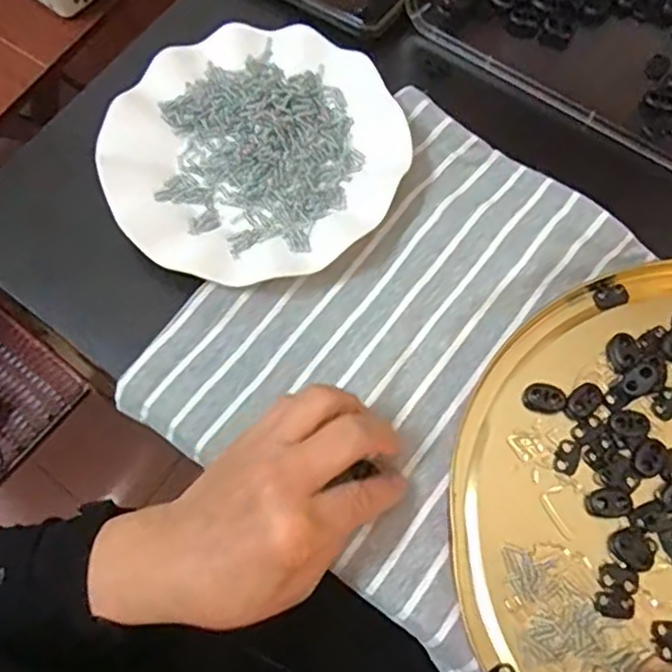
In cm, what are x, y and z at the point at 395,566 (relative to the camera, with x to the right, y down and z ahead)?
(3.1, 12.0, 34.8)

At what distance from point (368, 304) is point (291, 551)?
0.160m

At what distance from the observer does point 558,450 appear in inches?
14.32

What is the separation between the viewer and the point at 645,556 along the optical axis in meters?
0.341

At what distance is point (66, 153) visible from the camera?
2.651 ft

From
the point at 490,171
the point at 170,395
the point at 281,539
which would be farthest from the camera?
the point at 490,171

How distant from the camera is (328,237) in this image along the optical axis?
1.291ft

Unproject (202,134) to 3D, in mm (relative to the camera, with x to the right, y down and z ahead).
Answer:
(-87, -132, 431)

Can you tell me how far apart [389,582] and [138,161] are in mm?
292

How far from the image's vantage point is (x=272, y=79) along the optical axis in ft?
1.421

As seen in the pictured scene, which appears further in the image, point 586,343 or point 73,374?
point 73,374

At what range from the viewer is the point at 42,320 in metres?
0.826

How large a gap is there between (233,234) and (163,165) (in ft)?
0.226

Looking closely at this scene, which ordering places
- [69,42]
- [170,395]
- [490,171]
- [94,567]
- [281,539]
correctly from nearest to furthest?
[281,539], [94,567], [170,395], [490,171], [69,42]

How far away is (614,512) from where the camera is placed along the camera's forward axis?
350 millimetres

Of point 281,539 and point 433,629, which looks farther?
point 433,629

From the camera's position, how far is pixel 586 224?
39.6cm

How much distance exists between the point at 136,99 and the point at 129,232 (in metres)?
0.097

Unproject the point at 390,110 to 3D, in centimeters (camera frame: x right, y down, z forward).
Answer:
(3.4, -14.1, 41.3)

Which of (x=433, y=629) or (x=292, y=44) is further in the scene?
(x=292, y=44)

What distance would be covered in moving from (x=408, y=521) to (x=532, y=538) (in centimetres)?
6.4

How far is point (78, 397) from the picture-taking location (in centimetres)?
82.5

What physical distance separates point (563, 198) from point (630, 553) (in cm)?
20.3
